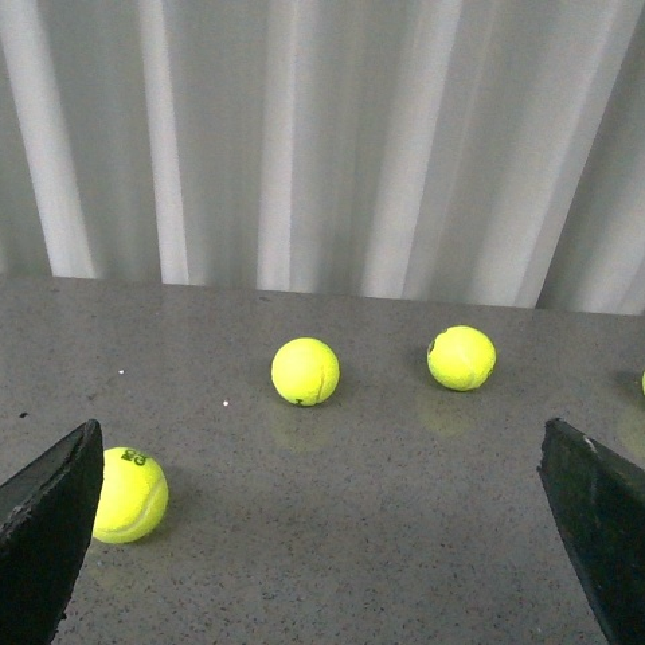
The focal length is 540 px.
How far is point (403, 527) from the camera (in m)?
0.42
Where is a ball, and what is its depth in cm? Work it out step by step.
Pixel: (132, 500)
Endpoints: (126, 541), (139, 452)
Size in pixels = √((139 − 126)² + (541 − 452)²) = 90 px
Physical size ≈ 6.1 cm
Depth = focal length × physical size / size in pixels = 540 × 6.1 / 90 = 36.6 cm
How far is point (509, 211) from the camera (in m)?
0.68
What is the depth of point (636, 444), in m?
0.52
